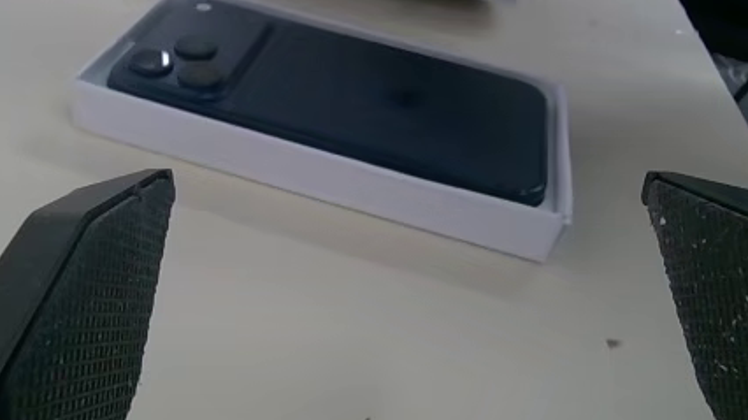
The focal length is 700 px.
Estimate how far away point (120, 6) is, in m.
0.318
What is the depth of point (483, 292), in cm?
21.5
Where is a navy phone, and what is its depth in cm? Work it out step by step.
Position in the image: (385, 130)
Edge pixels: (137, 39), (546, 149)
Size in pixels = √((546 - 137)² + (149 - 39)²) = 424 px
Actual size ≈ 15.4 cm
Depth = focal length × actual size / size in pixels = 700 × 15.4 / 424 = 25.4 cm
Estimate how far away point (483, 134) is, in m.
0.247
